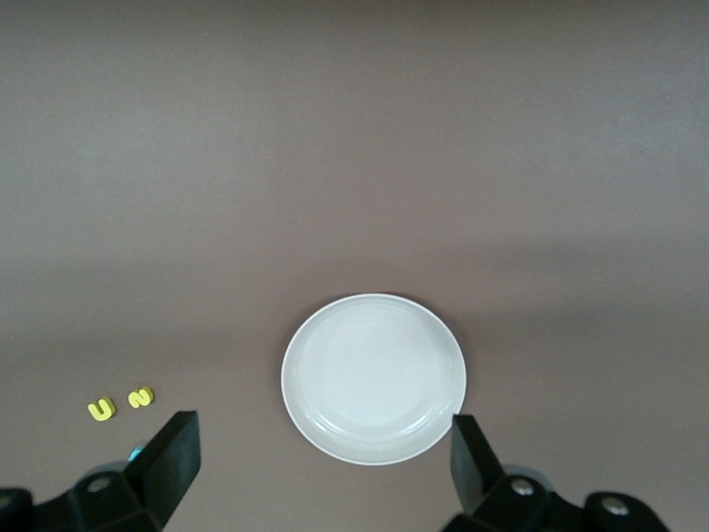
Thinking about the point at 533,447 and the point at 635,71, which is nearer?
the point at 635,71

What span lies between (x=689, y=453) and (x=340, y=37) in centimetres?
59.9

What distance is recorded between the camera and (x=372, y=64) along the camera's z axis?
1.387ft

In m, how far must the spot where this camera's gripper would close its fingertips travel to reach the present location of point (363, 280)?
0.303

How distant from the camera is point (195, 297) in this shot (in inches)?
18.56

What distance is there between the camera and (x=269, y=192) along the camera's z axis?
44.8cm

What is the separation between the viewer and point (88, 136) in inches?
17.41

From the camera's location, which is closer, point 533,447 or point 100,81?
point 100,81

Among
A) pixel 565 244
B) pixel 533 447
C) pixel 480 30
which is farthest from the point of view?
pixel 533 447

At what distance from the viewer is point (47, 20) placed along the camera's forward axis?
0.423 metres

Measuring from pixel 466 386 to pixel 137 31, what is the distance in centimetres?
50.6

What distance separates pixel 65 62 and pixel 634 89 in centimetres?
57.0

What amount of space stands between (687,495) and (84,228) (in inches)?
29.53

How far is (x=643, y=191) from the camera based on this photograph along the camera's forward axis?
1.438ft

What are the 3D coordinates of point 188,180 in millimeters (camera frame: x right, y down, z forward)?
(-176, -92, 448)

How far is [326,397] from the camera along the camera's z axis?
48.5 centimetres

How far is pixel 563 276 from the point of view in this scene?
1.498ft

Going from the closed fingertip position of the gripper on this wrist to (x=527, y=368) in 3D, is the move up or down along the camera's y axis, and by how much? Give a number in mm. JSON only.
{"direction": "down", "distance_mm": 53}

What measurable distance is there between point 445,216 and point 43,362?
0.485 m

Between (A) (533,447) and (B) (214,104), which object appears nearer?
(B) (214,104)

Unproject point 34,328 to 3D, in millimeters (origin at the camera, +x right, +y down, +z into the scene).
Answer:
(-367, 69, 483)

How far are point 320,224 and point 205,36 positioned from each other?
0.218 m

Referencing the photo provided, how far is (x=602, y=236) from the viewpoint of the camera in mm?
448

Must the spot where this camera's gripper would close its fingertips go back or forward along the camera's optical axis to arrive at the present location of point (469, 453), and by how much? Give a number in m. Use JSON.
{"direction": "back", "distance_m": 0.041}

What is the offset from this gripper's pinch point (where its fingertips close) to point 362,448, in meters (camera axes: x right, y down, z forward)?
(0.017, 0.146, 0.324)

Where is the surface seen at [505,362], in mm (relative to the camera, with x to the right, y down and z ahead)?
(165, 106, 476)

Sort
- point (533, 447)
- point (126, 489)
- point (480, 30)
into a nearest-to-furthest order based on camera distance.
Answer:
point (126, 489), point (480, 30), point (533, 447)
